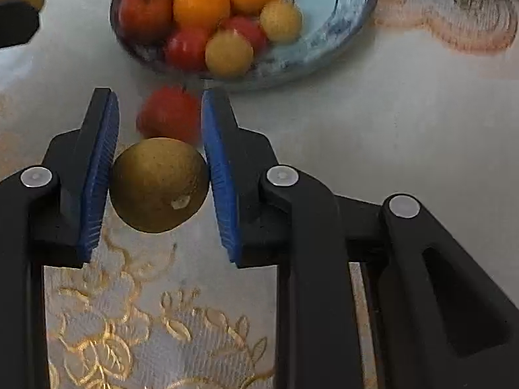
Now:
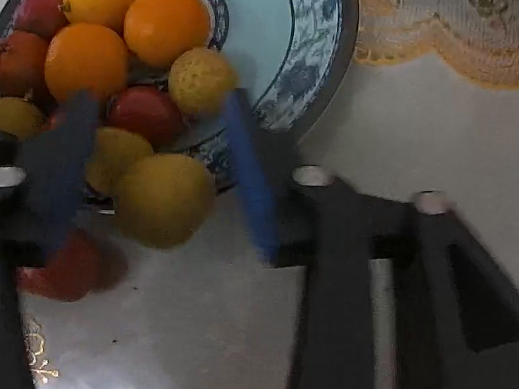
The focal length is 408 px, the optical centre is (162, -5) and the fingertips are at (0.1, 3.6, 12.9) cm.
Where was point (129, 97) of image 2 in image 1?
[233, 22]
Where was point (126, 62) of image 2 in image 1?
[230, 6]
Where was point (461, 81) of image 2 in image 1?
[442, 44]
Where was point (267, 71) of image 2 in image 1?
[319, 20]
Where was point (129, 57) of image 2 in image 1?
[230, 3]
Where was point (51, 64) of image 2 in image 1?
[178, 1]
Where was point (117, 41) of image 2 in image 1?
out of view
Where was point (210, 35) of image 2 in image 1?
out of view
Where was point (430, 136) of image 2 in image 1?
[418, 70]
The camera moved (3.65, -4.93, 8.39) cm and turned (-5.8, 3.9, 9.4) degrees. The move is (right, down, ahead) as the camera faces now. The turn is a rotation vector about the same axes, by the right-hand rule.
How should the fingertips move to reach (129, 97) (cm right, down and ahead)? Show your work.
Match in image 1: (233, 22)
Lens distortion: small
Corrected for the turn = (233, 22) rotated by (5.8, -3.9, -9.4) degrees = (205, -29)
Parallax in y = -29 - 97 = -126 px
Pixels from centre = -29 - (-5) = -24 px
Depth = (focal length * move down - pixels from centre * move ahead) / parallax = (408 * (-4.93) - (-24) * 8.39) / (-126) = (-2011.44 - (-201.36)) / (-126) = -1810.08 / (-126) = 14.4 cm
Right of the camera = (x - centre x) * depth / focal length = (129 - 162) * 14.4 / 408 = -1.2 cm
Down from the camera = (y - centre y) * depth / focal length = (97 - (-5)) * 14.4 / 408 = 3.6 cm
From the fingertips = (right, down, depth) - fingertips = (-1.2, 3.6, 14.4) - (0.1, 3.6, 12.9) = (-1.3, 0.0, 1.5) cm
Would the fingertips close on that exact spot? maybe
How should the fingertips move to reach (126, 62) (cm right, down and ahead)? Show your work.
Match in image 1: (230, 6)
Lens distortion: small
Corrected for the turn = (230, 6) rotated by (5.8, -3.9, -9.4) degrees = (200, -44)
Parallax in y = -44 - 62 = -106 px
Pixels from centre = -44 - (-5) = -39 px
Depth = (focal length * move down - pixels from centre * move ahead) / parallax = (408 * (-4.93) - (-39) * 8.39) / (-106) = (-2011.44 - (-327.21)) / (-106) = -1684.23 / (-106) = 15.9 cm
Right of the camera = (x - centre x) * depth / focal length = (126 - 162) * 15.9 / 408 = -1.4 cm
Down from the camera = (y - centre y) * depth / focal length = (62 - (-5)) * 15.9 / 408 = 2.6 cm
From the fingertips = (right, down, depth) - fingertips = (-1.4, 2.6, 15.9) - (0.1, 3.6, 12.9) = (-1.5, -1.0, 3.0) cm
Would the fingertips close on that exact spot? no
